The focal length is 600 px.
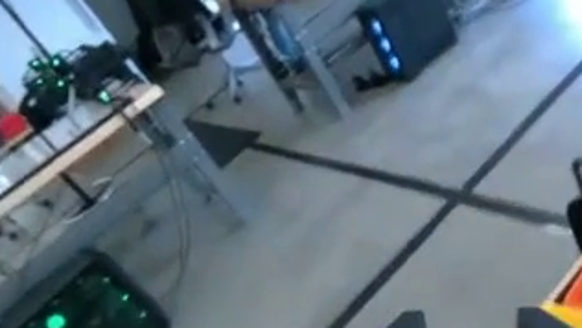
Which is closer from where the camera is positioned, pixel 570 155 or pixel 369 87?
pixel 570 155

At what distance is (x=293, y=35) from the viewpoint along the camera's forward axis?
11.924ft

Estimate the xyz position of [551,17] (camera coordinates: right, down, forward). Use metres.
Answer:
(1.538, -0.879, 3.416)

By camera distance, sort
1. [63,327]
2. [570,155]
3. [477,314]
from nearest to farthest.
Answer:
[477,314] < [570,155] < [63,327]

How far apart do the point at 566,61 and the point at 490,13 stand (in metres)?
1.170

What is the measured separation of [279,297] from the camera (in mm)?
2649

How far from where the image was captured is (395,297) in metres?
2.201

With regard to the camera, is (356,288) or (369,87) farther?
(369,87)

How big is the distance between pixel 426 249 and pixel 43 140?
1.833 m

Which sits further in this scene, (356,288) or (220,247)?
(220,247)

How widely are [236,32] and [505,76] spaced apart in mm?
2500

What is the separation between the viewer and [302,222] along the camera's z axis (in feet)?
10.070

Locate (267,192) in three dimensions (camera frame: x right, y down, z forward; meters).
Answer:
(-0.119, 0.171, 3.569)

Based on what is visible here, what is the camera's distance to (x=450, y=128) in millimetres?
3016

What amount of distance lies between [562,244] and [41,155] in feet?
7.553

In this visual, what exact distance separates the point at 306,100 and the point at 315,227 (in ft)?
5.428

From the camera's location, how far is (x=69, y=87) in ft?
10.303

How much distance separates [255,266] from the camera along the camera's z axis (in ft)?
9.807

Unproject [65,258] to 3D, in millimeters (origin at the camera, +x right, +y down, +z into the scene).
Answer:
(-1031, 454, 3007)

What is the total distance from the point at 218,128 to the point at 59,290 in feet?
7.844

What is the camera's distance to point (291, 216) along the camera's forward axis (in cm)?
318.7

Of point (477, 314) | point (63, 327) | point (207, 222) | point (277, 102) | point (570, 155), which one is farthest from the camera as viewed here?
point (277, 102)

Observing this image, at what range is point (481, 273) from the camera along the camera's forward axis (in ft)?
6.654
